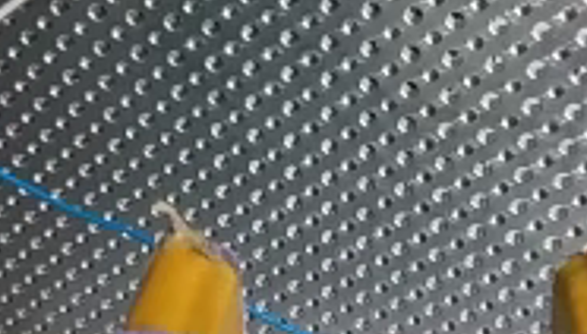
Input: What's the distance from my viewpoint to pixel x=102, y=51?
1: 76.0 centimeters
2: 50.0 centimeters
Output: 2
Input: What's the 3D distance pixel x=241, y=4 to pixel x=345, y=108?
1: 7.3 centimeters
2: 4.6 centimeters
Output: 1
Input: Report the depth value at pixel x=241, y=4.
1: 317.4 centimeters
2: 46.0 centimeters
3: 87.6 centimeters
4: 166.7 centimeters
Output: 2
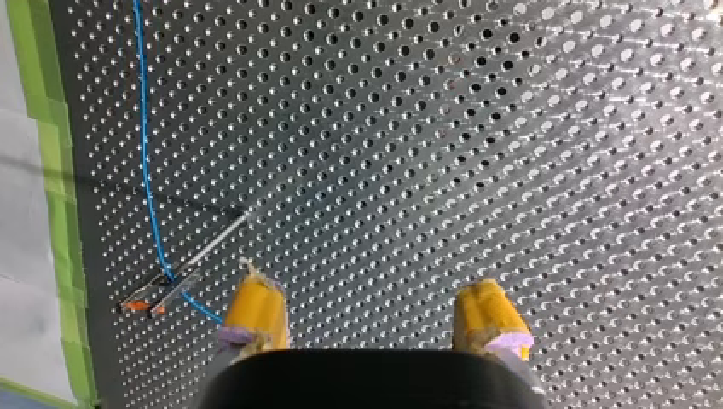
Input: What's the distance from my viewpoint to pixel x=169, y=218?
1: 54.1 centimeters
2: 12.6 centimeters
3: 26.1 centimeters
Output: 1
Input: What's the 3D distance pixel x=565, y=242 to the thin post @ x=217, y=239?
1: 7.5 centimeters
2: 15.1 centimeters
3: 30.4 centimeters
4: 61.1 centimeters
Output: 3
Input: Report the depth value at pixel x=273, y=31.
1: 42.7 centimeters
2: 79.1 centimeters
3: 146.7 centimeters
4: 272.1 centimeters
Output: 1
